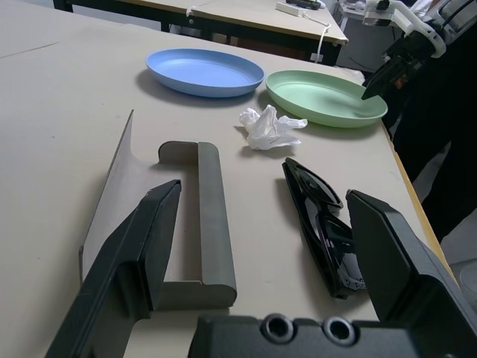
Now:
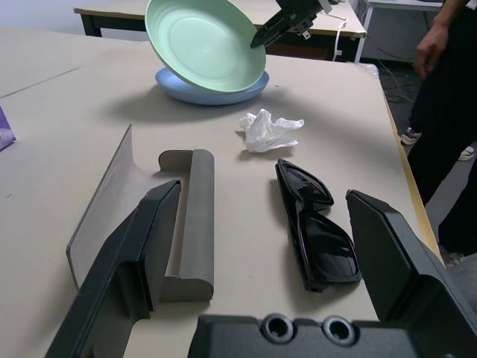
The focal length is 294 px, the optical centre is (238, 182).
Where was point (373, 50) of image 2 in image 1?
[344, 58]
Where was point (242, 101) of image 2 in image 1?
[238, 95]
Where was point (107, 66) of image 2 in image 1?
[87, 45]
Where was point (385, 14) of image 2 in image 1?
[359, 25]
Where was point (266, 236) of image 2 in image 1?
[279, 238]
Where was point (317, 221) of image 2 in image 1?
[334, 224]
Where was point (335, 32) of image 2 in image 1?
[318, 36]
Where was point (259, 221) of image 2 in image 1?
[270, 222]
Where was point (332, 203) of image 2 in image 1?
[341, 205]
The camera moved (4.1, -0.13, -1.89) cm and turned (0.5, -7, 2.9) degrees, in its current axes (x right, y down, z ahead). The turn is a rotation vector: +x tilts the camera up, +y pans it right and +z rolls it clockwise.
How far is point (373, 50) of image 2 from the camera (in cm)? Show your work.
Match in image 1: (344, 58)
Lens distortion: small
With the camera's turn undone = (344, 58) rotated by (-0.5, 7, -2.9) degrees = (379, 48)
Shift in x = 379 - 373 = 6 px, too small to triangulate
Depth ≈ 233.0 cm
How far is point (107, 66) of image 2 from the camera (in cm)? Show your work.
Match in image 1: (87, 45)
Lens distortion: small
With the camera's turn undone = (87, 45) rotated by (-0.5, 7, -2.9) degrees = (124, 62)
Shift in x = 124 - 107 = 17 px
Pixels from centre = 124 - 238 = -114 px
Depth = (focal length * move right - pixels from centre * move ahead) / shift = (294 * 4.1 - (-114) * (-1.89)) / 17 = (1205.4 - 215.46) / 17 = 989.94 / 17 = 58.2 cm
